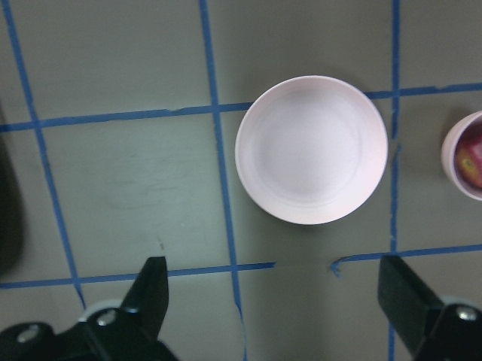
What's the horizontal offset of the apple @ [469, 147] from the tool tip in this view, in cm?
For the apple @ [469, 147]: 27.0 cm to the right.
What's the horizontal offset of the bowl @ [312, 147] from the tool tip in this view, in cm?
For the bowl @ [312, 147]: 6.9 cm to the right.
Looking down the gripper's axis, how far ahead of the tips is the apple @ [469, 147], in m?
The apple @ [469, 147]: 0.313 m.
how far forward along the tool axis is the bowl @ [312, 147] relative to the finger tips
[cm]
33.2 cm.
